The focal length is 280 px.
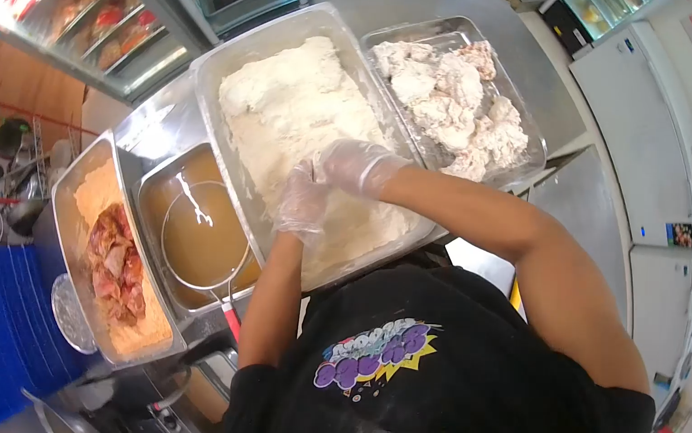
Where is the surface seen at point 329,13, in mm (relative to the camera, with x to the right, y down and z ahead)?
(-32, -407, 449)

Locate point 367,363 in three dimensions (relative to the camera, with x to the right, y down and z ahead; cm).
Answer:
(2.1, 14.0, 23.8)

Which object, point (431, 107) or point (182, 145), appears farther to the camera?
point (182, 145)

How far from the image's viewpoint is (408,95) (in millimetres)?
444

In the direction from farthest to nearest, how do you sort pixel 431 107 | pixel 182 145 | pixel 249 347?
1. pixel 182 145
2. pixel 431 107
3. pixel 249 347

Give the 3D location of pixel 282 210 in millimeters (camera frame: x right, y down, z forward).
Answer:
(-99, -9, 428)

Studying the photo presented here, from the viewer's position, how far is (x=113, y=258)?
1.608ft

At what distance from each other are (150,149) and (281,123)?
379mm

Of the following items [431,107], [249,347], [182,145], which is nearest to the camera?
[249,347]

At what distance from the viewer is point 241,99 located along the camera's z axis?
1.684ft

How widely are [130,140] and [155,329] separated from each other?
0.51 metres

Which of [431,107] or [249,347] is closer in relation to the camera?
[249,347]

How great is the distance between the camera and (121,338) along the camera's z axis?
0.52 metres

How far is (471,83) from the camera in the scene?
429 millimetres

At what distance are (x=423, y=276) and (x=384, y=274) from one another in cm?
6.0

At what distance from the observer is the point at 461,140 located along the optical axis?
463mm

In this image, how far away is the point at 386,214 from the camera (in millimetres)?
531

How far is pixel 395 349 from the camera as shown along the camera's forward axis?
0.23 m

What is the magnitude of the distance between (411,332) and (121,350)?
0.75 meters

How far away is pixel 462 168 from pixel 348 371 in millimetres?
353

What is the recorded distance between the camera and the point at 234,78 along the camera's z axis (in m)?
0.52

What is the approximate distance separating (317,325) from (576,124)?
99.2 centimetres
